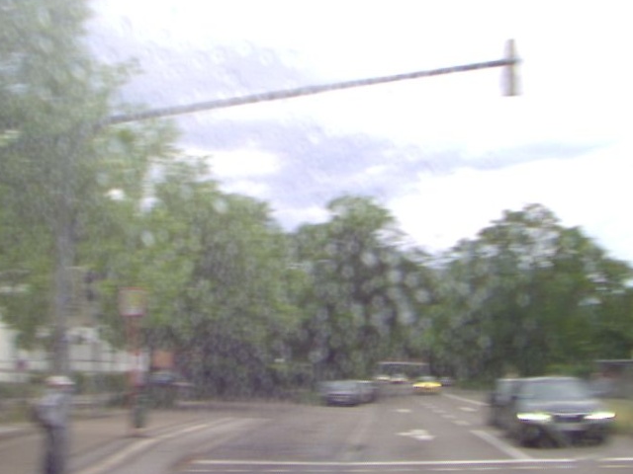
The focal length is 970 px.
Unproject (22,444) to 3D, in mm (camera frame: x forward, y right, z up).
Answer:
(18841, -5942, -3995)

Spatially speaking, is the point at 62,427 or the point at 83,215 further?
the point at 83,215

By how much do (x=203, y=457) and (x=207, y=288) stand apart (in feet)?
65.6

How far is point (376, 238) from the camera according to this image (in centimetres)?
8060

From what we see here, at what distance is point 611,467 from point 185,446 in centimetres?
822

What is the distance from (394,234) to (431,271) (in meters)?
4.23

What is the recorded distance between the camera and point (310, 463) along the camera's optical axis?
1804 cm

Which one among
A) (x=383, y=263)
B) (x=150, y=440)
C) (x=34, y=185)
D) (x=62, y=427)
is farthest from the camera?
(x=383, y=263)

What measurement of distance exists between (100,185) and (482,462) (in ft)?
27.6

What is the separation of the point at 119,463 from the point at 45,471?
132 inches

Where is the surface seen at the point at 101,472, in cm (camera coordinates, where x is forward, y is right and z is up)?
(1598, -368, -384)

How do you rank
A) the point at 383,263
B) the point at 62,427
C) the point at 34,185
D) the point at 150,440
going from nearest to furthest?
the point at 62,427
the point at 34,185
the point at 150,440
the point at 383,263

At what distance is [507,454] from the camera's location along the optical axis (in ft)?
63.7

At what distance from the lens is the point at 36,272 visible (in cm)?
2603

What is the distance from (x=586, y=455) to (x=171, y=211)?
24285mm

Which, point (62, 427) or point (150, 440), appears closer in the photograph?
point (62, 427)

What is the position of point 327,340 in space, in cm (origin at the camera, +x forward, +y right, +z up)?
(6164, 63, -632)

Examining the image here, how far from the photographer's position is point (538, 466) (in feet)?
55.3

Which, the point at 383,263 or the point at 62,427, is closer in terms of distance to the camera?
the point at 62,427

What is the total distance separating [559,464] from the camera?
17.3 metres

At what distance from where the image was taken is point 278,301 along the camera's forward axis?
148 ft

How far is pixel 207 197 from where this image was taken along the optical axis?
3972 cm

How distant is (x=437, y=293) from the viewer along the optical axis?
8115 cm
